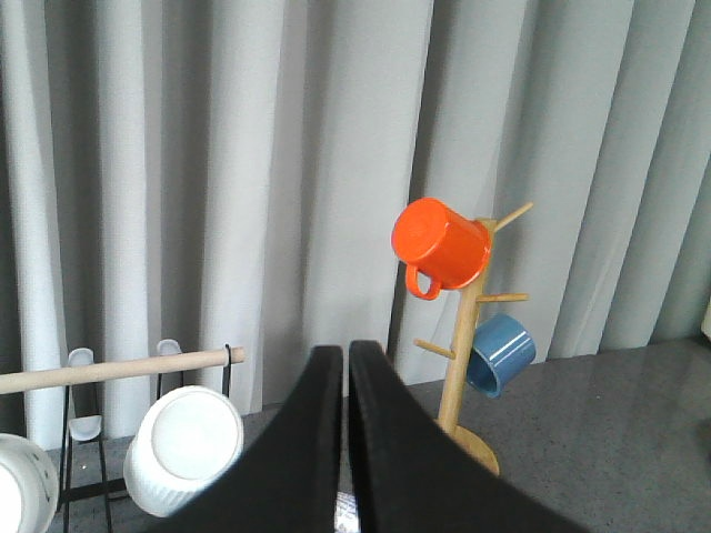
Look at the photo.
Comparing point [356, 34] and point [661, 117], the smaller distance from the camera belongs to point [356, 34].
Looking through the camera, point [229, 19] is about 514 mm away.
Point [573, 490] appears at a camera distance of 600 mm.
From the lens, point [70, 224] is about 542 mm away.
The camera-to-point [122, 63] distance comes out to 488 mm.
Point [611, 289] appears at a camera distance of 885 mm.
